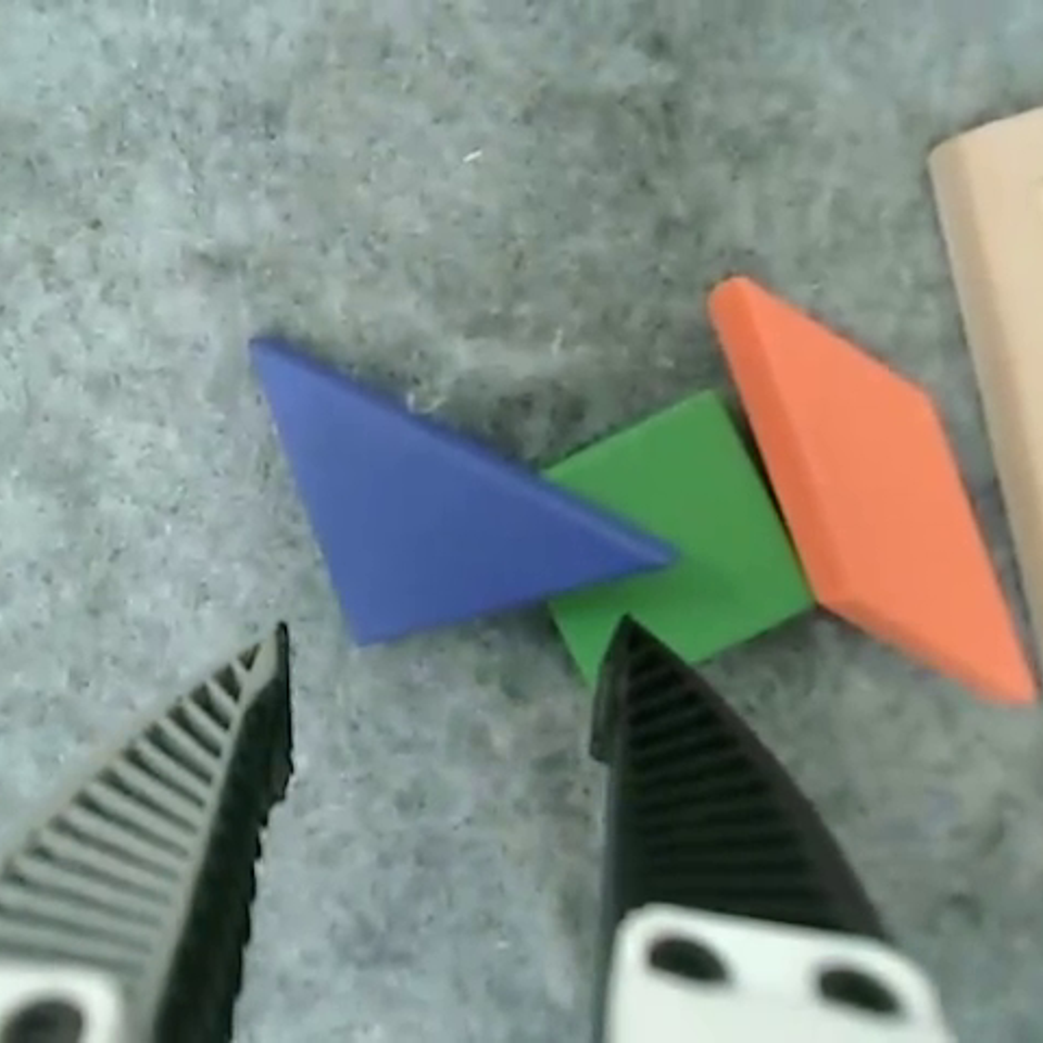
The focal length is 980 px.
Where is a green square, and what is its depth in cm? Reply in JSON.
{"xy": [698, 544], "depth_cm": 14.2}
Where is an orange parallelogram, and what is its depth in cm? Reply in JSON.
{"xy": [868, 489], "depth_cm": 13.6}
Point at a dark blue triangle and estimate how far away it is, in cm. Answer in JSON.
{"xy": [416, 511], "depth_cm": 13.9}
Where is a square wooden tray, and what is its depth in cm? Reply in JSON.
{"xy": [998, 281], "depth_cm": 14.1}
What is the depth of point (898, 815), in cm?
15.5
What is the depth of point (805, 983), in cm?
7.3
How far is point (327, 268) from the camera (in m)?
0.151
